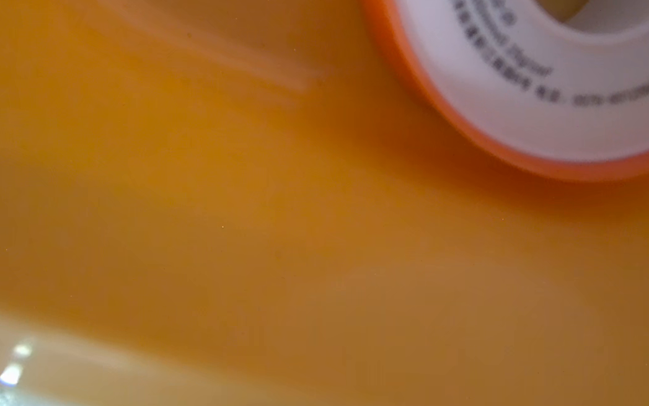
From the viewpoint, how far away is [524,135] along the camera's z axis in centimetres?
6.6

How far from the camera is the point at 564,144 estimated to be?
0.221ft

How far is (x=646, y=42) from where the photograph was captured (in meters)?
0.062

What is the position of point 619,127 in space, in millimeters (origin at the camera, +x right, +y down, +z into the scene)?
(49, -12, 67)

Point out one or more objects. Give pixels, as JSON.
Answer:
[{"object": "storage box", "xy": [202, 157]}]

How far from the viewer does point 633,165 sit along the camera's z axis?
68mm

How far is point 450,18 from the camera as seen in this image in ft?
0.195

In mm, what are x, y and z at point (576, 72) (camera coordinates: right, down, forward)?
(40, -20, 64)

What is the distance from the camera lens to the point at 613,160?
68mm

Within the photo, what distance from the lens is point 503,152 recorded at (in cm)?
6.7

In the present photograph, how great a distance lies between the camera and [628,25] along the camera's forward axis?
6.3 centimetres
